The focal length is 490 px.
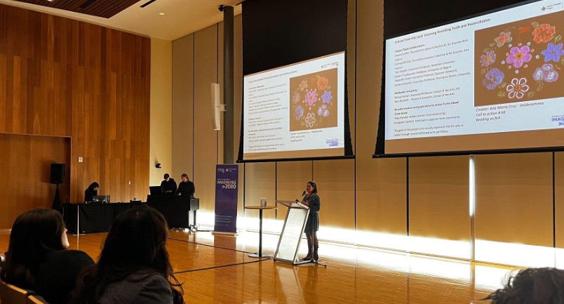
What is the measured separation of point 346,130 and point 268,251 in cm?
243

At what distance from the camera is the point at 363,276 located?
20.0 feet

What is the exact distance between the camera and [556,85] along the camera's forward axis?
226 inches

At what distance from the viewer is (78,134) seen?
1202 centimetres

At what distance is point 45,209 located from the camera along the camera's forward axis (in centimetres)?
247

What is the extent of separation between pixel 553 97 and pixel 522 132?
0.54 m

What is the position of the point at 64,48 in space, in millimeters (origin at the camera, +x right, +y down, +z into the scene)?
(-5213, -2496, 11771)

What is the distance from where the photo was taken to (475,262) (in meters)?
6.99

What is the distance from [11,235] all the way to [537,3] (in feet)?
20.2

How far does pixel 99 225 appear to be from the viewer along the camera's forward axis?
1117 centimetres

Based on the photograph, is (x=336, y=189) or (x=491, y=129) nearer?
(x=491, y=129)

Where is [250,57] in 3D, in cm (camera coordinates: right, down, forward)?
(-68, -201, 1037)

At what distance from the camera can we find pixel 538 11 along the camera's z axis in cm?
594

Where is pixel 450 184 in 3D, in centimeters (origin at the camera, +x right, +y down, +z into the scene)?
(259, 51, 741)

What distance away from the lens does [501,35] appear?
627 cm

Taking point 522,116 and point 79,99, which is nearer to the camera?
point 522,116

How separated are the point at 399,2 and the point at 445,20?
936 mm

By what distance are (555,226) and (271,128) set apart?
538 cm

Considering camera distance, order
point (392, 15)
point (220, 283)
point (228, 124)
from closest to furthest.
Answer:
point (220, 283) → point (392, 15) → point (228, 124)

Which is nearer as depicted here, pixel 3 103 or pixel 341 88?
pixel 341 88

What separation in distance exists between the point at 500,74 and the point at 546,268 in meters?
5.92

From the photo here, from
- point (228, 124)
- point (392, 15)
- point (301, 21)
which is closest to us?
point (392, 15)

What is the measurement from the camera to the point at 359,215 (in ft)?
28.7
